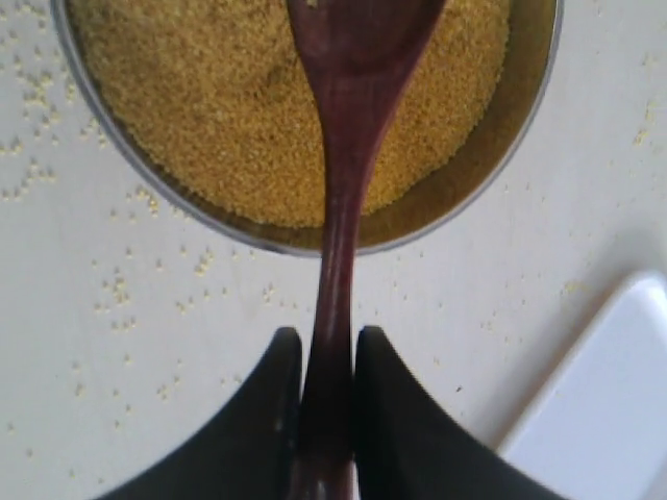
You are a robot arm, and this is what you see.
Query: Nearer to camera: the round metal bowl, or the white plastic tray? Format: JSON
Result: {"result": "round metal bowl"}
